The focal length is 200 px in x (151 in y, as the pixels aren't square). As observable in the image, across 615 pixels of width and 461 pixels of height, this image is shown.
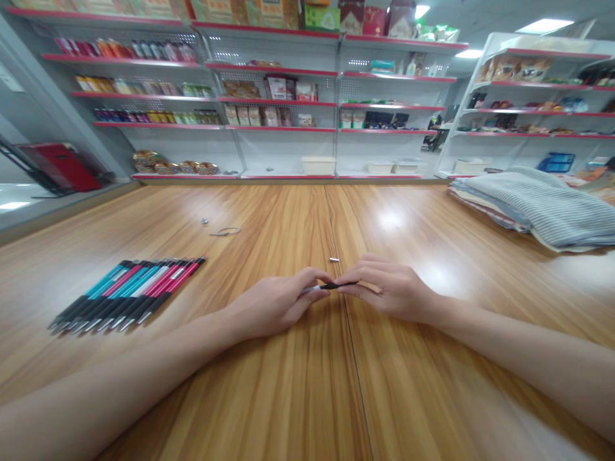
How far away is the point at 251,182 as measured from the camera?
76.9 cm

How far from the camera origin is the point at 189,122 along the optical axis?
231.9 cm

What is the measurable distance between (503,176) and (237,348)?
0.75 m

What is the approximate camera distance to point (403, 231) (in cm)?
41.4

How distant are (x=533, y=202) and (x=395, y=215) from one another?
11.44 inches

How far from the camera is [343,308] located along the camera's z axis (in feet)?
0.85

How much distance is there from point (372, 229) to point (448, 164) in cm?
330.2

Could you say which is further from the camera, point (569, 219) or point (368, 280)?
point (569, 219)

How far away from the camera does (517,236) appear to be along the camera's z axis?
37.0cm

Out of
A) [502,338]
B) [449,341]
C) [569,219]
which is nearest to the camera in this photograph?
[502,338]

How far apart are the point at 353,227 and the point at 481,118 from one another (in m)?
3.23

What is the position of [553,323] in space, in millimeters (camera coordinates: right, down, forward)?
(313, 159, 204)

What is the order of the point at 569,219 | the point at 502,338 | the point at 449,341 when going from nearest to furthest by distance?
1. the point at 502,338
2. the point at 449,341
3. the point at 569,219

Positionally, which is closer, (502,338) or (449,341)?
(502,338)

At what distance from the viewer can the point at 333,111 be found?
213.9 centimetres

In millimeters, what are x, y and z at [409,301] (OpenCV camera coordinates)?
(107, 99, 193)

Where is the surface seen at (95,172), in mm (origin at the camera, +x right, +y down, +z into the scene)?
(-2581, -966, 2945)

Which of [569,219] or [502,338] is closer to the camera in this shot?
[502,338]

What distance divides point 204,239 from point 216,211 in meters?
0.15

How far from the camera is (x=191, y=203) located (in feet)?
1.99

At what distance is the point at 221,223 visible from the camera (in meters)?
0.49

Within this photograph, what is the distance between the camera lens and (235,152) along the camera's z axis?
2717 mm

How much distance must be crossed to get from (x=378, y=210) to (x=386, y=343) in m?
0.40
